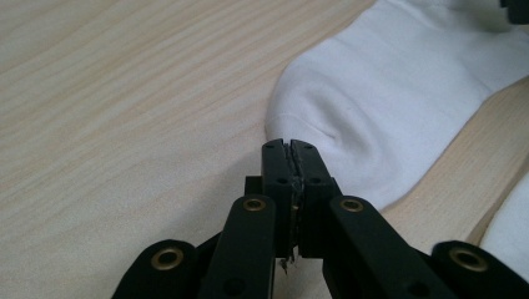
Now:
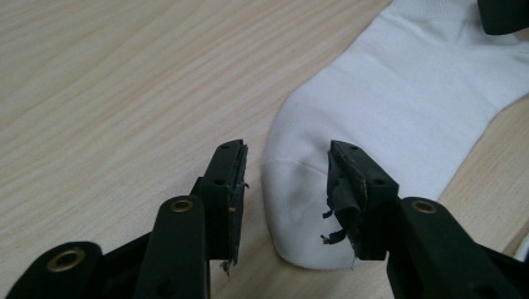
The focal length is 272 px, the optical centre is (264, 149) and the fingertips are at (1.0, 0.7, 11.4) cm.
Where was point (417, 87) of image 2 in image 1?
[415, 65]
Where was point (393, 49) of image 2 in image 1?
[394, 27]
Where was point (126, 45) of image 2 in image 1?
[102, 17]
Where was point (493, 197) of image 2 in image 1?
[468, 174]
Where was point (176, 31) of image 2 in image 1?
[156, 5]
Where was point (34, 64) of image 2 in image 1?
out of view
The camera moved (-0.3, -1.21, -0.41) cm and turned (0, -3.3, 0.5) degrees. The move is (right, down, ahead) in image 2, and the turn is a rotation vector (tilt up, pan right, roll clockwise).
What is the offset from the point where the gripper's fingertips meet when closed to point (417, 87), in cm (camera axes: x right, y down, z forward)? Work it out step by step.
Same point in image 1: (415, 65)
Lens distortion: small
Without the rotation = (415, 65) rotated by (0, 3.3, -0.5) degrees = (435, 61)
Disparity in y = 61 - 87 = -26 px
Pixels from centre = 61 - 149 = -88 px
Depth = (focal length * move down - pixels from centre * move ahead) / disparity = (272 * (-1.21) - (-88) * (-0.41)) / (-26) = (-329.12 - 36.08) / (-26) = -365.2 / (-26) = 14.0 cm
Right of the camera = (x - centre x) * depth / focal length = (417 - 264) * 14.0 / 272 = 7.9 cm
Down from the camera = (y - centre y) * depth / focal length = (87 - 149) * 14.0 / 272 = -3.2 cm
From the fingertips = (right, down, depth) - fingertips = (7.9, -3.2, 14.0) - (1.0, 0.7, 11.4) = (6.9, -3.9, 2.6) cm
Between the fingers? no
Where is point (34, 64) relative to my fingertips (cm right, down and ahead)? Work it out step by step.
Same point in image 1: out of view, so can't triangulate
Depth ~ 14.5 cm
Right of the camera ~ -12.4 cm
Down from the camera ~ -4.6 cm
From the fingertips = (right, down, depth) - fingertips = (-12.4, -4.6, 14.5) - (1.0, 0.7, 11.4) = (-13.4, -5.3, 3.1) cm
Between the fingers? no
